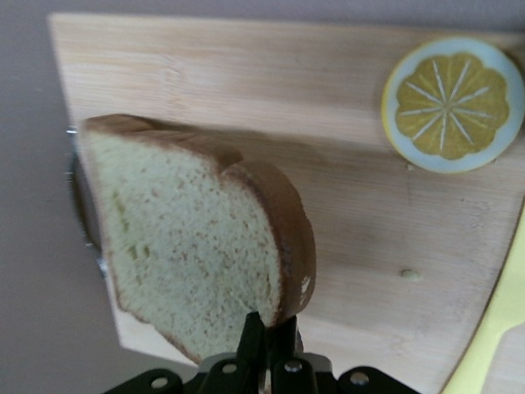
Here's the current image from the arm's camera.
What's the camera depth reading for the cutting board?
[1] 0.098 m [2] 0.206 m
[2] 0.206 m
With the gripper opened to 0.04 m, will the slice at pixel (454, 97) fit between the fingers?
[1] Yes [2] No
[2] No
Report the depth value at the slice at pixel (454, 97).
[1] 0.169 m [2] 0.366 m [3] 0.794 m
[1] 0.169 m
